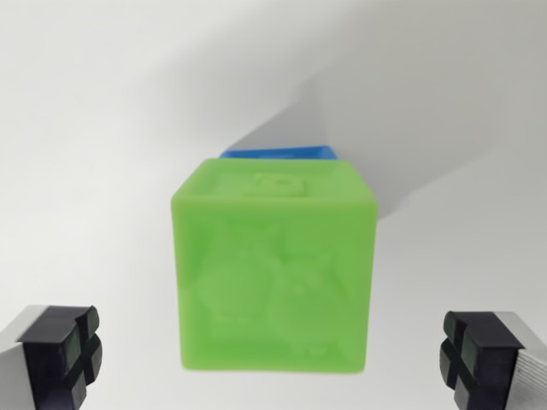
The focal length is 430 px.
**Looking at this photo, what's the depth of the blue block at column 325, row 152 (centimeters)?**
about 20.3 cm

